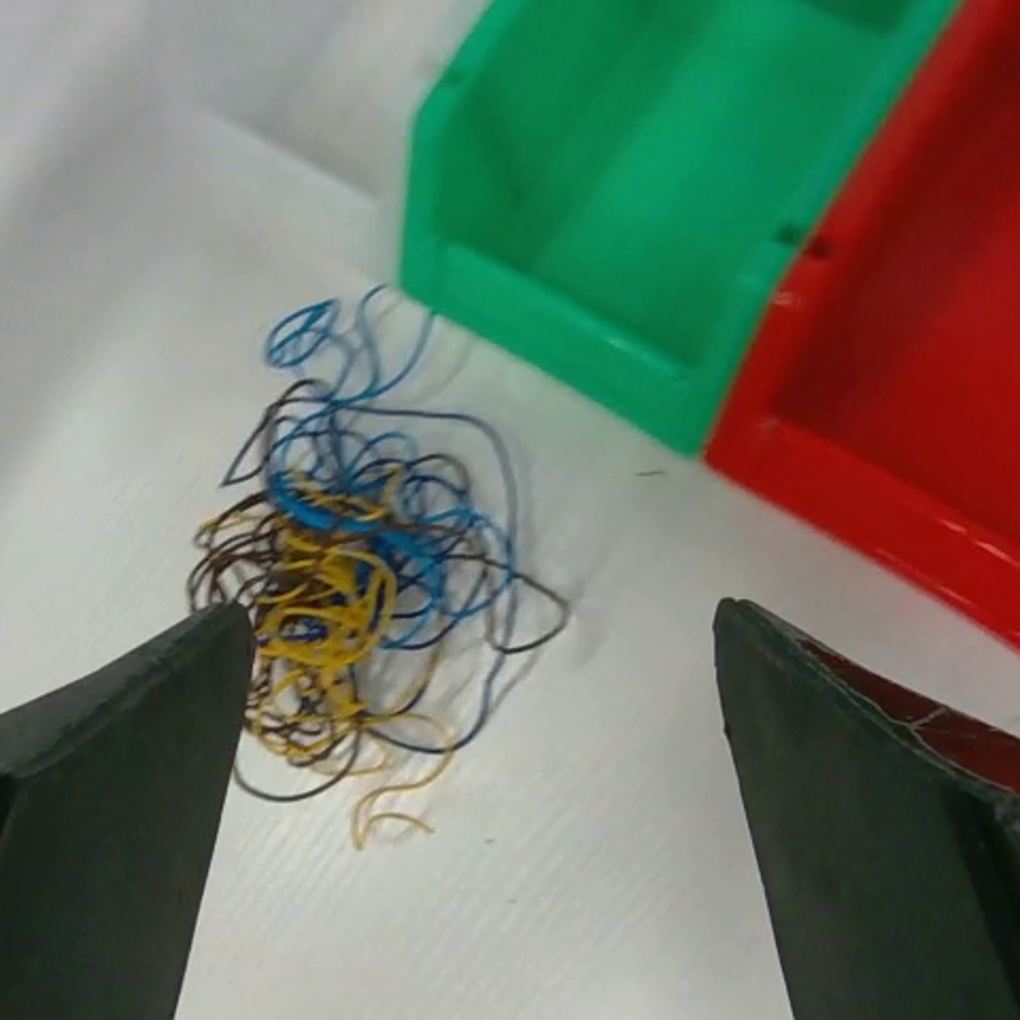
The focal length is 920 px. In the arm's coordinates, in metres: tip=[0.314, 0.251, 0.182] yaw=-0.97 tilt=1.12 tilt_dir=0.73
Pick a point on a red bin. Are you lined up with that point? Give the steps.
Red bin: at (908, 532)
Where the gripper would land, going straight down: (607, 666)
Gap right in the image ≈ 0.091 m
Gap up in the image ≈ 0.034 m
Image right, in the arm's axes = (cos(yaw), sin(yaw)) = (cos(-0.97), sin(-0.97)) = (0.565, -0.825)
Image up, in the arm's axes = (-sin(yaw), cos(yaw)) = (0.825, 0.565)
Move = gap right × image right + gap up × image up = 0.091 × (0.565, -0.825) + 0.034 × (0.825, 0.565) = (0.079, -0.056) m
New position = tip + move = (0.314, 0.251) + (0.079, -0.056) = (0.393, 0.195) m
Distance to move = √(0.079² + (-0.056)²) = 0.097 m
Lined up (within 0.02 m)? 0.097 ≥ 0.02, so no
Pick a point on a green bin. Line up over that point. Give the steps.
Green bin: at (555, 351)
Where the gripper would land, going straight down: (607, 666)
Gap right in the image ≈ -0.009 m
Gap up in the image ≈ 0.100 m
Image right, in the arm's axes = (cos(yaw), sin(yaw)) = (cos(-0.97), sin(-0.97)) = (0.565, -0.825)
Image up, in the arm's axes = (-sin(yaw), cos(yaw)) = (0.825, 0.565)
Move = gap right × image right + gap up × image up = -0.009 × (0.565, -0.825) + 0.100 × (0.825, 0.565) = (0.077, 0.064) m
New position = tip + move = (0.314, 0.251) + (0.077, 0.064) = (0.391, 0.315) m
Distance to move = √(0.077² + 0.064²) = 0.100 m
Lined up before moving (within 0.02 m)? 0.100 ≥ 0.02, so no
